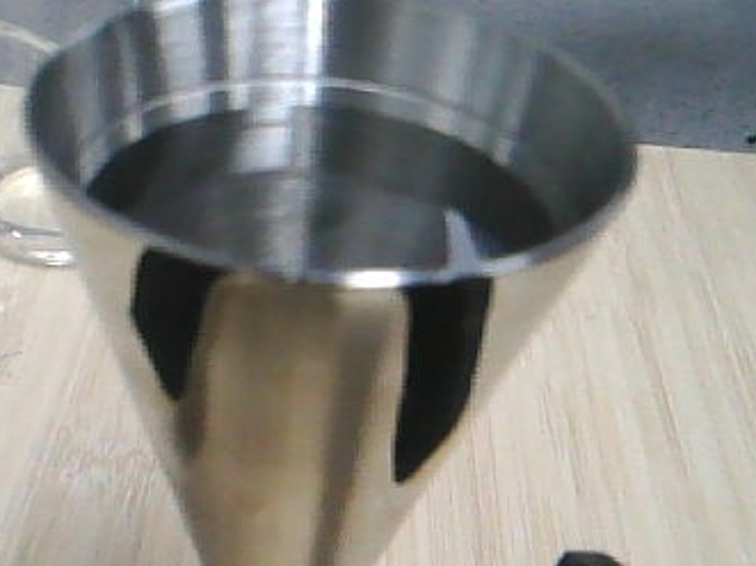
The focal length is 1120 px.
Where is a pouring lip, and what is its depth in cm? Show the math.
Position in the image: (565, 240)
Opposite edges: (23, 104), (635, 165)
Span in the image = √((635 - 23)² + (165 - 104)²) = 615 px
True span ≈ 4.9 cm
Distance from the camera = focal length × true span / span in the image = 1120 × 4.9 / 615 = 8.9 cm
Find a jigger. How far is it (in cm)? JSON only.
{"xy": [325, 195], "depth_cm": 10.8}
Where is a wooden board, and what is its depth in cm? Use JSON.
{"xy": [722, 418], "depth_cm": 23.4}
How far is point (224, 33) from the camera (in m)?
0.108
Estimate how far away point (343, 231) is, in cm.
10.4
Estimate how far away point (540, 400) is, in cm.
23.7
